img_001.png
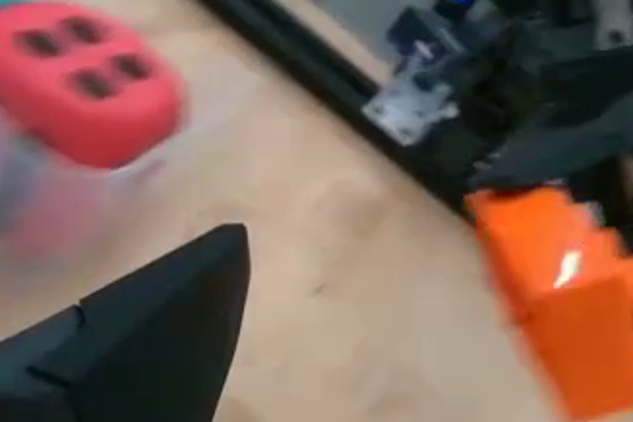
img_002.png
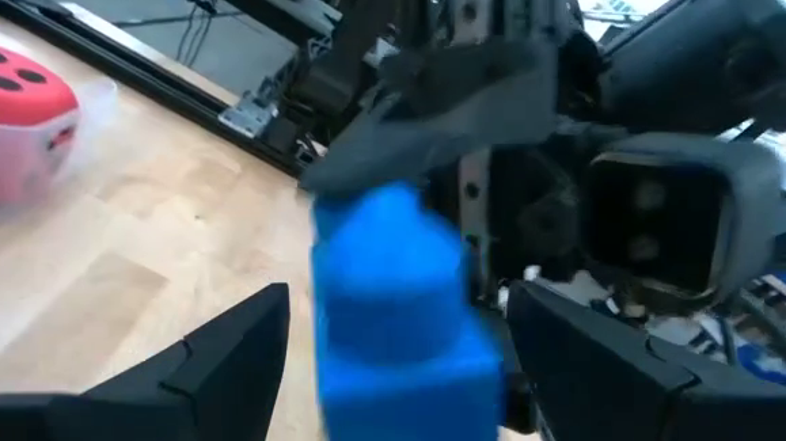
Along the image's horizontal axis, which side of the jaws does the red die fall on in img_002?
Left

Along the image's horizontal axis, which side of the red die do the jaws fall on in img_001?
Right

